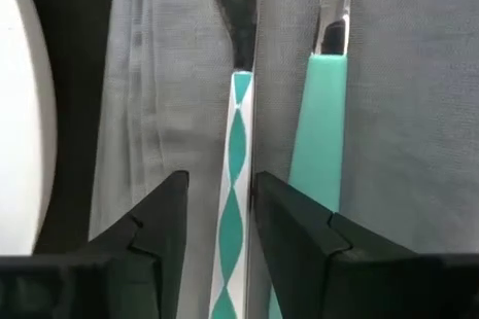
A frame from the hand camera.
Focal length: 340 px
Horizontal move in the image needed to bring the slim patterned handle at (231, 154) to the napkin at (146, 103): left.
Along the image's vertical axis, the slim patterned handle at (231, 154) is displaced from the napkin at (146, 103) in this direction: down.
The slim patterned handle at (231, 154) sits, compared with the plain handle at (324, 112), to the left in the photo.
